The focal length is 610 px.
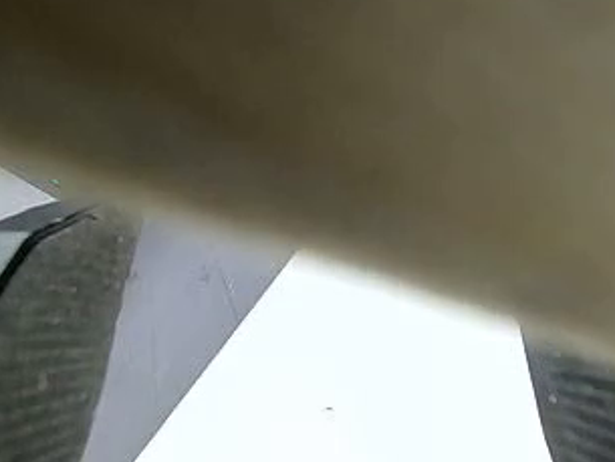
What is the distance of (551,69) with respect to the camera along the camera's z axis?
0.05 meters

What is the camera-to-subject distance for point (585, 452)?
64 mm

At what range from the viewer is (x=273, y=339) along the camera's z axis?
0.43 meters

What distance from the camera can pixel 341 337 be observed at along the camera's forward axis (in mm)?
365

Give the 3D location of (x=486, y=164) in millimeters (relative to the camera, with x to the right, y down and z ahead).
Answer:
(17, -6, 57)

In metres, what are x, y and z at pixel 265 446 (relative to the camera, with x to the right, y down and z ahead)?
(-0.024, 0.124, 0.368)

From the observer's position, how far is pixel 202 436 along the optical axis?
429mm

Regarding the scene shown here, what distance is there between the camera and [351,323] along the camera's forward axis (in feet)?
1.19

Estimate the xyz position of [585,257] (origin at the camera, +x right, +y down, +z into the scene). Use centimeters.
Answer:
(2.7, 0.3, 5.9)

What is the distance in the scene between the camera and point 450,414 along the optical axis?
0.27m

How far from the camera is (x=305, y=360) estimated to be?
0.38m

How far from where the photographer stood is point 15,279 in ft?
0.23
